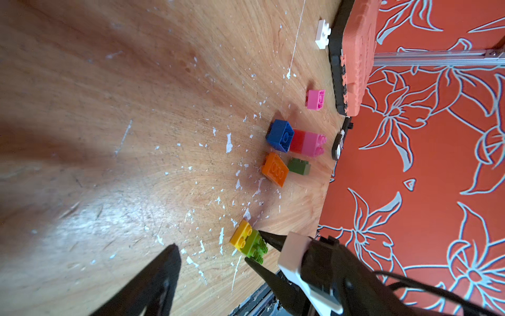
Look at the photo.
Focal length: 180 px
How should I move, left or right, to get my gripper in line with the blue brick near (281,134)?
Right.
left or right to line up w/ the green brick near (298,166)?
Right.
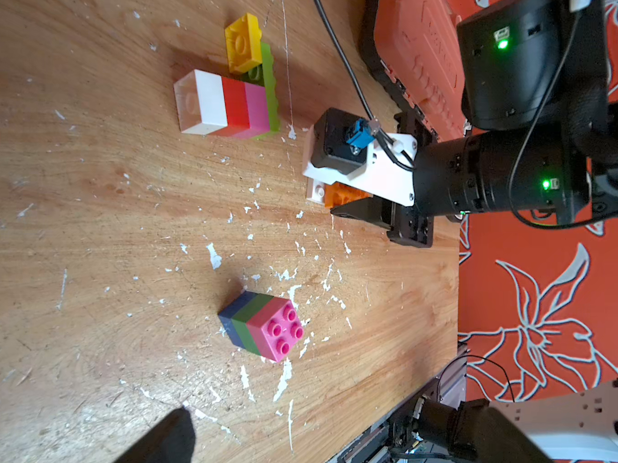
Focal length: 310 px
How should I move, left or right, to get my gripper in line with the lego near (242,34)?
Left.
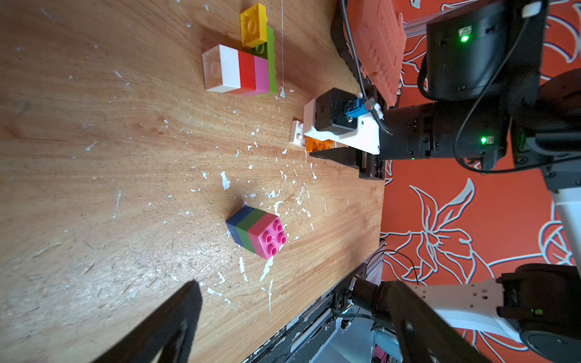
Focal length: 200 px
How should I move, left or right, to get my gripper in line with the lego near (253,17)?
Left.
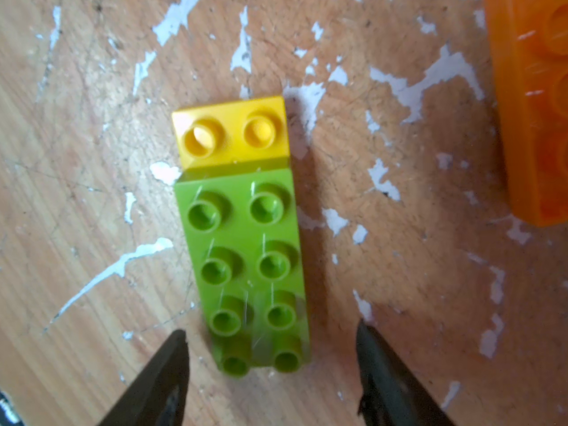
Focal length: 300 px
How should I move, left or right, to get my gripper in line with the yellow brick near (239,131)?
Left.
